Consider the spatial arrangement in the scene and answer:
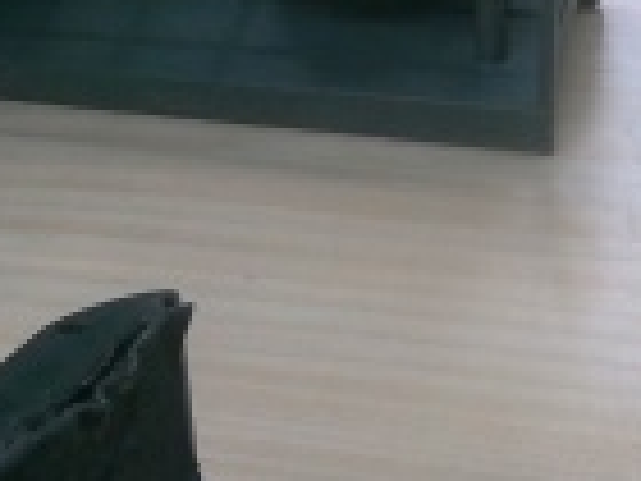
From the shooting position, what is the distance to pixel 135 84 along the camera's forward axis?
29.8 cm

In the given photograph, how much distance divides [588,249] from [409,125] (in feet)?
0.218

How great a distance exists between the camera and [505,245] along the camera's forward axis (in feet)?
0.766

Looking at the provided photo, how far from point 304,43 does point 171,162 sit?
0.050m

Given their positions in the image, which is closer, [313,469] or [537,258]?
[313,469]

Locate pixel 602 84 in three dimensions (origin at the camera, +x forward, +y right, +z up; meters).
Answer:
(0.287, 0.083, 0.046)

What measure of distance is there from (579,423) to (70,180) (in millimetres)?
157

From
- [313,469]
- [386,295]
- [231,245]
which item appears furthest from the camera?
[231,245]

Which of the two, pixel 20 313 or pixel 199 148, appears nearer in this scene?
pixel 20 313

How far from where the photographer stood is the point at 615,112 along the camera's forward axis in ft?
0.898

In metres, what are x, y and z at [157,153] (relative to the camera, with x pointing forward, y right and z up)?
(0.286, -0.043, 0.024)

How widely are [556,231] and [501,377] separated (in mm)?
50

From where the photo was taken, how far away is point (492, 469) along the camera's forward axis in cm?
18.2

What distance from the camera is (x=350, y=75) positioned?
276 millimetres

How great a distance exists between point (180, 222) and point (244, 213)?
0.052 feet

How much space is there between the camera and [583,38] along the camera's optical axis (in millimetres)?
310

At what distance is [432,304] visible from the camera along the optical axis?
0.724 feet

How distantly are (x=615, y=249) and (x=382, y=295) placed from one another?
56 mm

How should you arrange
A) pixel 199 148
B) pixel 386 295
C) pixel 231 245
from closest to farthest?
1. pixel 386 295
2. pixel 231 245
3. pixel 199 148

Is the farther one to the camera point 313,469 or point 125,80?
point 125,80

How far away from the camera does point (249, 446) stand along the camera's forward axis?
196mm

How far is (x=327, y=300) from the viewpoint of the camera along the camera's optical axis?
8.94 inches

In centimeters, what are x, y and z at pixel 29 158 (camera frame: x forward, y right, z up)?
(29.3, -7.8, 2.2)
